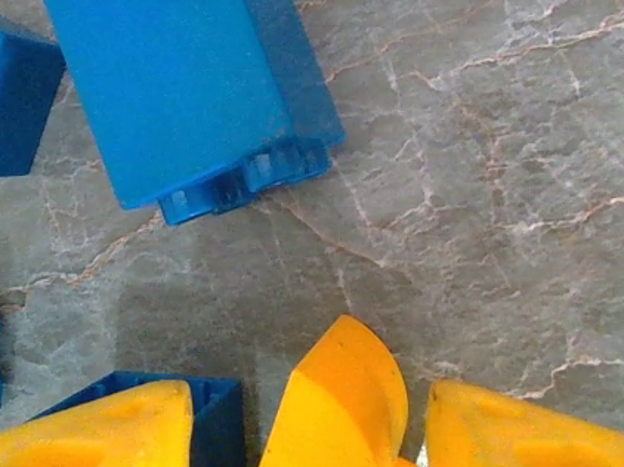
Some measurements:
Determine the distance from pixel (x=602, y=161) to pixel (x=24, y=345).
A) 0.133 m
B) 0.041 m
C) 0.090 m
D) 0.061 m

A

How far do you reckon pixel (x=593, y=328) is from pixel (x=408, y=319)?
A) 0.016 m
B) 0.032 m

B

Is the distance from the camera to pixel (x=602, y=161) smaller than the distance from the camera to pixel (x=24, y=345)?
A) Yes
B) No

A

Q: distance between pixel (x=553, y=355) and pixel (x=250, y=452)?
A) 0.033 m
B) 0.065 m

B

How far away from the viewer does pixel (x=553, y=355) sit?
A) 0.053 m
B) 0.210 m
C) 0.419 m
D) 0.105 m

D

